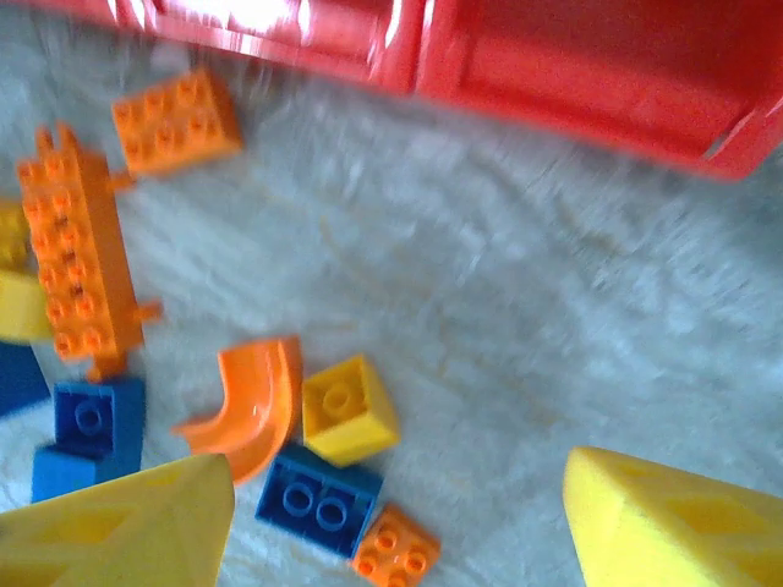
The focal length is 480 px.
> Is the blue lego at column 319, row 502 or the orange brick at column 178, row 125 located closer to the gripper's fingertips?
The blue lego
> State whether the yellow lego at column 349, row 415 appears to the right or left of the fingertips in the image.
Left
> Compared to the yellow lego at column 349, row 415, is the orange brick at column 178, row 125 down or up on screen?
Up
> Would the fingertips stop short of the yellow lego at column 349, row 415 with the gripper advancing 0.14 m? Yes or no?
No
